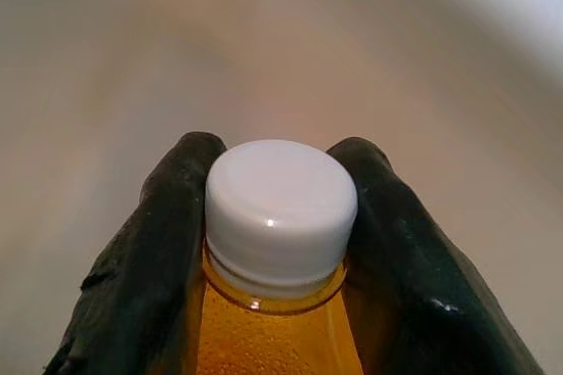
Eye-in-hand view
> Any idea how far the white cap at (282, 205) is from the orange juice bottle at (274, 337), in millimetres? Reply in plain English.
Somewhere around 26 millimetres.
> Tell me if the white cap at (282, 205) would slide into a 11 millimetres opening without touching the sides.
No
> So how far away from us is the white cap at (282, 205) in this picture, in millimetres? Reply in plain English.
About 67 millimetres from the camera.
